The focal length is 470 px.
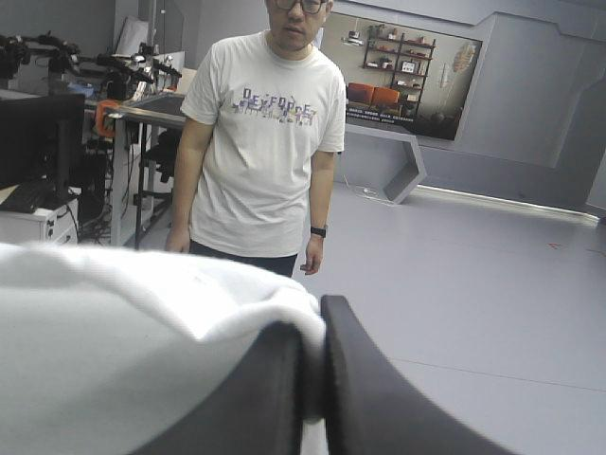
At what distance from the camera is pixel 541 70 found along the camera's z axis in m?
3.55

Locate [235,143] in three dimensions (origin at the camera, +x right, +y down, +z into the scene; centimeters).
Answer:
(-17.8, -16.5, 125.0)

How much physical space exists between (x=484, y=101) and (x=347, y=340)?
12.643 feet

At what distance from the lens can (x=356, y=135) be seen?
3062 mm

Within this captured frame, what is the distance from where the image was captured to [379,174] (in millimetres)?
3125

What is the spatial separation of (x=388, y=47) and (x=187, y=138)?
8.661 ft

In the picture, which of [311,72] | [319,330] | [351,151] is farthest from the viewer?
[351,151]

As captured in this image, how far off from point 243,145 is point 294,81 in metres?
0.21

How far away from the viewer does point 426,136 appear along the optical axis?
11.909 feet

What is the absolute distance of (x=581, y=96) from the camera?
3.56 m

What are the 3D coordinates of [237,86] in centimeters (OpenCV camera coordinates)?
(-16.6, -30.4, 120.1)

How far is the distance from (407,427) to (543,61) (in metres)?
4.06

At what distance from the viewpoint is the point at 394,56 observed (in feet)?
11.60

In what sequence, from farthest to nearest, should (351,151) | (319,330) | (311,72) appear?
1. (351,151)
2. (311,72)
3. (319,330)

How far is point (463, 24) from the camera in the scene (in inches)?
136.85

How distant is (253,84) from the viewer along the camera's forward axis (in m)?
1.21

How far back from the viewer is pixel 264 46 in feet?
3.95

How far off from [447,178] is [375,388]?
375.9 cm

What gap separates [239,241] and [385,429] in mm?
1284

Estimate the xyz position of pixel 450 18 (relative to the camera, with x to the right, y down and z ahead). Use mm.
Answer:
(1091, -1376, 3472)

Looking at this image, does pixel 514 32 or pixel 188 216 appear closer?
pixel 188 216

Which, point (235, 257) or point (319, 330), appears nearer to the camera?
point (319, 330)
